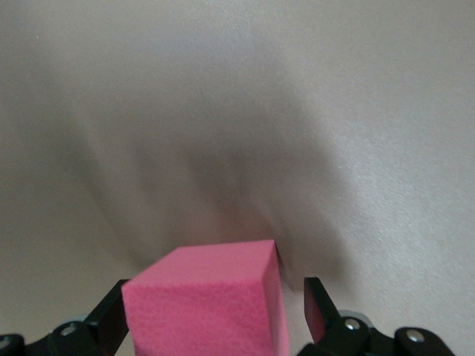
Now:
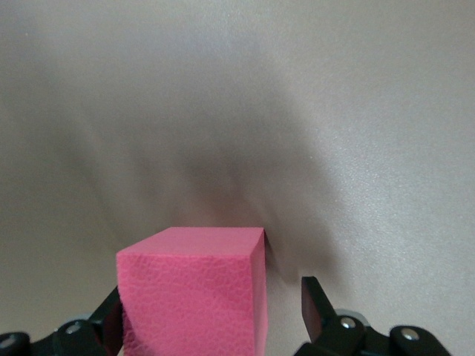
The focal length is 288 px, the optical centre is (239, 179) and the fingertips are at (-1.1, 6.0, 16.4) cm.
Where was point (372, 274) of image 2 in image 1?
[383, 274]
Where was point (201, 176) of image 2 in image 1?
[206, 179]
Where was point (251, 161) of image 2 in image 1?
[258, 163]
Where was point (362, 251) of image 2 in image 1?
[373, 252]
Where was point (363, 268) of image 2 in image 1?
[374, 272]
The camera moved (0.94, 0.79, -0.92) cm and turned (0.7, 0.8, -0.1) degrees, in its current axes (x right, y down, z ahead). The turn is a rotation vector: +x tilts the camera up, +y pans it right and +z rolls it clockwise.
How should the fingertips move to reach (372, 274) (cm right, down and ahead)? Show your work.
In image 1: (383, 274)
Lens distortion: small
Corrected for the turn = (383, 274) rotated by (-0.7, -0.8, 0.1) degrees = (378, 277)
Disparity in x = 378 - 372 = 6 px, too small to triangulate
Depth by eye ≈ 15.5 cm
Right of the camera ≈ 7.3 cm
Down from the camera ≈ 5.2 cm
From the fingertips = (right, down, depth) - fingertips = (7.3, 5.2, 15.5) - (-1.1, 6.0, 16.4) = (8.4, -0.8, -0.9) cm
If I closed now, would that point be between the fingertips? no
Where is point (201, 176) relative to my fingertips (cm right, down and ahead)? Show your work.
In image 1: (206, 179)
Lens distortion: small
Corrected for the turn = (206, 179) rotated by (-0.7, -0.8, 0.1) degrees = (202, 182)
Disparity in y = 182 - 176 = 6 px, too small to triangulate
Depth by eye ≈ 17.3 cm
Right of the camera = (x - centre x) × depth / focal length = (201 - 239) × 17.3 / 288 = -2.3 cm
Down from the camera = (y - centre y) × depth / focal length = (176 - 179) × 17.3 / 288 = -0.2 cm
From the fingertips = (right, down, depth) - fingertips = (-2.3, -0.2, 17.3) - (-1.1, 6.0, 16.4) = (-1.2, -6.2, 0.9) cm
If I closed now, would that point be between the fingertips? no
